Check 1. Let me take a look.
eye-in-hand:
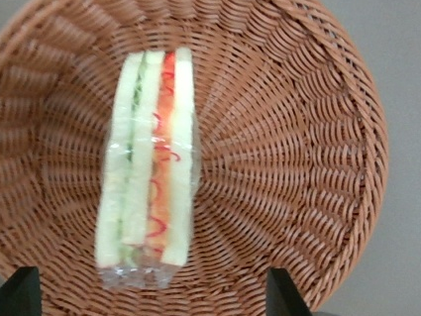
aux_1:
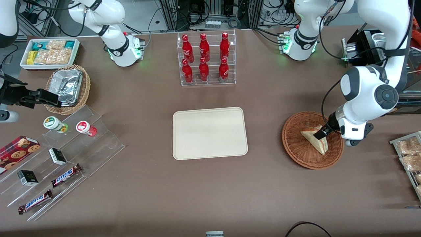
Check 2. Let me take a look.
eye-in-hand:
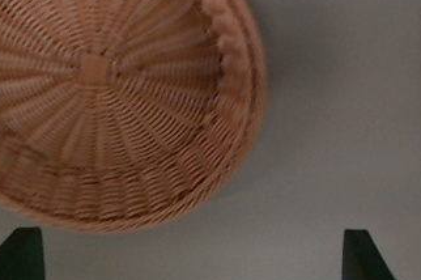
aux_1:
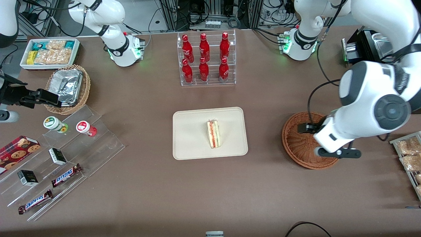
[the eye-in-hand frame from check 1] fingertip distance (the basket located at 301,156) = 18 centimetres
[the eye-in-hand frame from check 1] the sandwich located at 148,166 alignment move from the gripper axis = left by 1 centimetre, up by 3 centimetres
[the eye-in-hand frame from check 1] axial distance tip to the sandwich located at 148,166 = 6 centimetres
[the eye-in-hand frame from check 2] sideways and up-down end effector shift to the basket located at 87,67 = left by 12 centimetres, up by 1 centimetre
